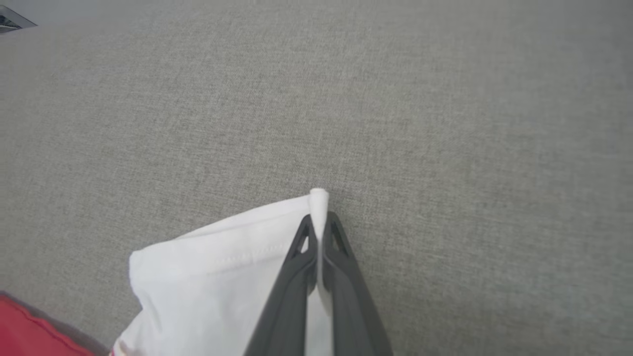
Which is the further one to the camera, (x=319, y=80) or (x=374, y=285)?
(x=319, y=80)

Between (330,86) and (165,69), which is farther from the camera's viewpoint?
(165,69)

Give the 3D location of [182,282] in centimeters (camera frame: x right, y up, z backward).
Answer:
(-6.2, -4.0, -11.1)

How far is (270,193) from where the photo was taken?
112 millimetres

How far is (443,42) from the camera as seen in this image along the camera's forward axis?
0.11m

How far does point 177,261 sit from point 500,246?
13.5cm

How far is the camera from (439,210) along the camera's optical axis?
0.09 metres

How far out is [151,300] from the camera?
113 millimetres

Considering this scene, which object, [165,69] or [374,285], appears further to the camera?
[165,69]

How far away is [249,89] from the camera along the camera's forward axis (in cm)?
13.0

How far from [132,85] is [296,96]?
12.1cm

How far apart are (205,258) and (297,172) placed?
0.06m

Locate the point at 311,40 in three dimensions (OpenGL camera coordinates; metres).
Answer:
(-0.002, 0.083, -0.128)

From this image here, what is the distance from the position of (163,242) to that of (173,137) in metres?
0.06

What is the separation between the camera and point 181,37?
0.16 m

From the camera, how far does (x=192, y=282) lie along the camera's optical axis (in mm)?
110

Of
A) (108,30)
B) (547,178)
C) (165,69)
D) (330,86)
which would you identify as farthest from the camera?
(108,30)

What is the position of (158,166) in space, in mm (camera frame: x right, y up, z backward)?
(-87, 17, -133)

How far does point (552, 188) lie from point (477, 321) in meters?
0.05

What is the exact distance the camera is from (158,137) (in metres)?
0.14

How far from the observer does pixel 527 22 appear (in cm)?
10.2

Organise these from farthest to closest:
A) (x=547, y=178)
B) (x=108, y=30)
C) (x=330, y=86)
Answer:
(x=108, y=30) → (x=330, y=86) → (x=547, y=178)

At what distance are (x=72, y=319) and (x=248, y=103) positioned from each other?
0.15 metres
